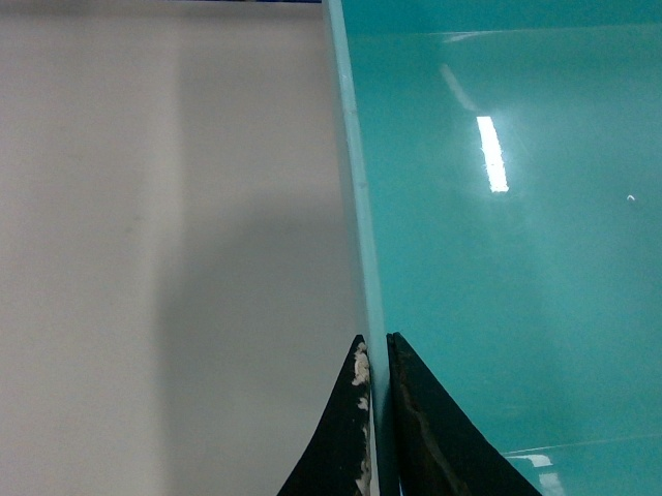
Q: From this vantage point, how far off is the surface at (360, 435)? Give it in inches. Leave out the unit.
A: 2.7
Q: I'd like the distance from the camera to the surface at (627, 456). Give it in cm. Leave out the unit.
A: 18.2
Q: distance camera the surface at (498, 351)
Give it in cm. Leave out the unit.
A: 18.5
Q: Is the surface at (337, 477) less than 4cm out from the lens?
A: No
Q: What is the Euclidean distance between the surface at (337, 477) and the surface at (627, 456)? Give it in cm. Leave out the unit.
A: 18.3
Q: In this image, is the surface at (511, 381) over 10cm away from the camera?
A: Yes
